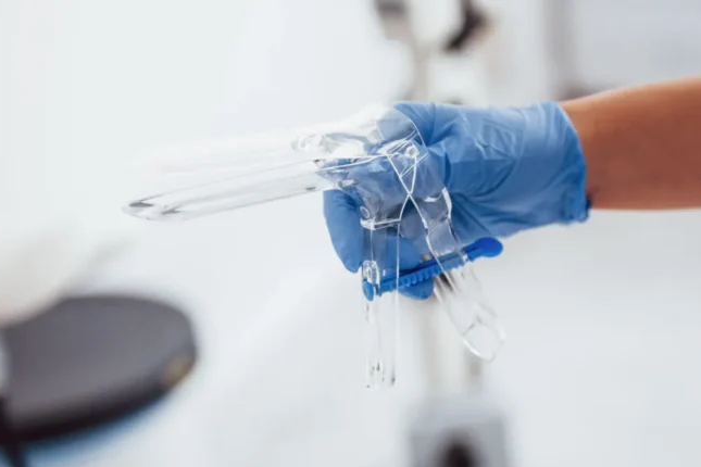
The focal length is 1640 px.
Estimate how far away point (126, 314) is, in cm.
131.7
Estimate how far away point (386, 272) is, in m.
0.849
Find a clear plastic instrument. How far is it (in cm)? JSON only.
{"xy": [383, 211], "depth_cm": 84.0}
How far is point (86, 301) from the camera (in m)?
1.351
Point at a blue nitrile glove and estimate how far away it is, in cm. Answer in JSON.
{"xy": [484, 176], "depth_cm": 88.4}
